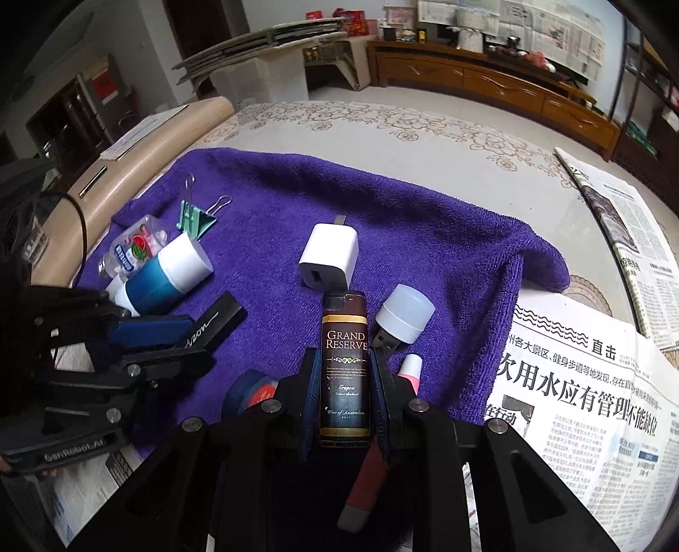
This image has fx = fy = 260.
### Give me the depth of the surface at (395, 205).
About 0.151 m.

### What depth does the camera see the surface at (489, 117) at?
1.110 m.

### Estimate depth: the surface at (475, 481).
The depth is 0.057 m.

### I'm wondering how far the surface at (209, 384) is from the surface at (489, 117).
It comes to 1.722 m.

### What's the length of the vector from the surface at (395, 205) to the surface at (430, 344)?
Roughly 0.084 m.

